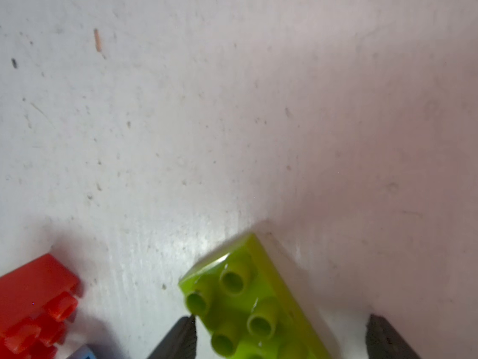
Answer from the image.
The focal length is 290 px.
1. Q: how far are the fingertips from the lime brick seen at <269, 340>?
Roughly 0.3 centimeters
